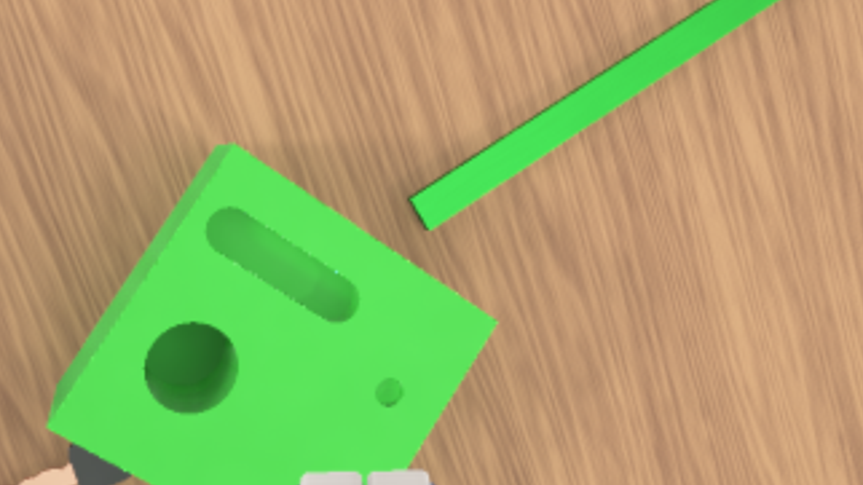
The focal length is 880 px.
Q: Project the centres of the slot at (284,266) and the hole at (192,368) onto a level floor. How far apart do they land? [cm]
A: 4.1
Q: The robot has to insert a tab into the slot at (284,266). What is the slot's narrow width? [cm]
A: 1.4
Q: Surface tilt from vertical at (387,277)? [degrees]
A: 90
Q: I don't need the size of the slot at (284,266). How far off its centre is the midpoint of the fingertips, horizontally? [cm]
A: 2.2
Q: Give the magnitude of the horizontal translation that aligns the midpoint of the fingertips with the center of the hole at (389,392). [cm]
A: 5.4
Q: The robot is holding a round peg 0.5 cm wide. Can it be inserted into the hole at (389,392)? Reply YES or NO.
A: YES
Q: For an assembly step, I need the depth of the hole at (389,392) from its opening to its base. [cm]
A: 0.3
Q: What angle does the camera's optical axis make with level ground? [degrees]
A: 69
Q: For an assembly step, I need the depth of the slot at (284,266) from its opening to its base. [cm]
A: 0.8
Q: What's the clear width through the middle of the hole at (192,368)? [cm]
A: 2.8
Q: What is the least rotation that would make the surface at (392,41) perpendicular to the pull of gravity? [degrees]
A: 0
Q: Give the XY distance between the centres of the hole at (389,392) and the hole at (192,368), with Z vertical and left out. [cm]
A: 6.2
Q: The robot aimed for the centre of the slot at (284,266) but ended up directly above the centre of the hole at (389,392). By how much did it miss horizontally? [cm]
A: 5.3
